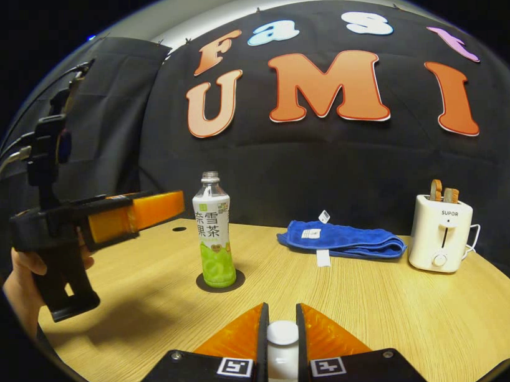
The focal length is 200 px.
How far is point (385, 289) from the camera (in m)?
0.29
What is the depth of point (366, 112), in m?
0.45
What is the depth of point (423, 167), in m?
0.43
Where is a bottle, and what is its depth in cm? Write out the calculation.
Pixel: (212, 239)
Edge pixels: (198, 231), (229, 228)
Apparent size = √((229 - 198)² + (231 - 228)²) = 31 px
Real size ≈ 4.9 cm
Distance from the camera = focal length · real size / apparent size = 200 · 4.9 / 31 = 31.6 cm
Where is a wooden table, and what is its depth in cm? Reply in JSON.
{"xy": [409, 315], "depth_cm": 21.0}
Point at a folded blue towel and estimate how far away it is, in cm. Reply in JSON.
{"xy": [343, 239], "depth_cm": 47.4}
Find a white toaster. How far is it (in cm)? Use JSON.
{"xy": [440, 236], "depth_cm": 28.7}
